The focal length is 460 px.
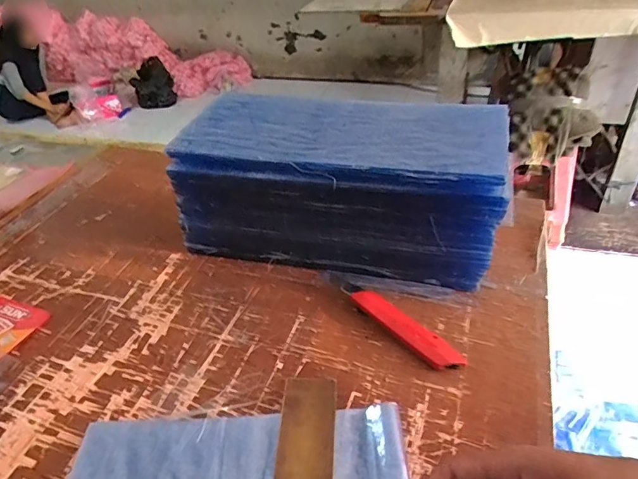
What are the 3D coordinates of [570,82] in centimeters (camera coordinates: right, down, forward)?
(80.8, -50.3, 148.3)

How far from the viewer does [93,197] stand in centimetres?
75.2

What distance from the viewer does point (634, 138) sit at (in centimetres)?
189.9

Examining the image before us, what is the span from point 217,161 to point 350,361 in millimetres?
261

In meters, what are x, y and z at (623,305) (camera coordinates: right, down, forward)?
(1.247, 0.271, 1.889)

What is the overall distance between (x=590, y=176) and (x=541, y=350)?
6.180 ft

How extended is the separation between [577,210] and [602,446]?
3.500 ft

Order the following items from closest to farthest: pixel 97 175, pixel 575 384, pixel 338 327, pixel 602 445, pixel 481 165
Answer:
pixel 481 165 < pixel 338 327 < pixel 97 175 < pixel 602 445 < pixel 575 384

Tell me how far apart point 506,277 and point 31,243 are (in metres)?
0.647

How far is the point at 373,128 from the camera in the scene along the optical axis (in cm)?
54.0

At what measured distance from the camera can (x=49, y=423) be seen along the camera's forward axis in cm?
43.8

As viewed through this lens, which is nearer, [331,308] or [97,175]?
[331,308]

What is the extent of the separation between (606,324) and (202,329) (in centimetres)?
192.4

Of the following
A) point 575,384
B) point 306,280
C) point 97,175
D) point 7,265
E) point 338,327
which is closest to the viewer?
point 338,327

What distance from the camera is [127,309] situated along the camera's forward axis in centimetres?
54.9

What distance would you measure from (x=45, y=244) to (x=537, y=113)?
1.358 metres

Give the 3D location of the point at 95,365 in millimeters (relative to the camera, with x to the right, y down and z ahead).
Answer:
(-236, 133, 488)

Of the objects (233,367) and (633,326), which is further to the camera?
(633,326)

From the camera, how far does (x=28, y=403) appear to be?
45.7 cm

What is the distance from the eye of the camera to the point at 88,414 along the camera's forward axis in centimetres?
44.2

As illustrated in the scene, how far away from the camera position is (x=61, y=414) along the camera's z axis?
0.446 m

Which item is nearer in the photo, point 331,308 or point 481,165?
point 481,165

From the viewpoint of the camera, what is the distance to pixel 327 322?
0.515 metres
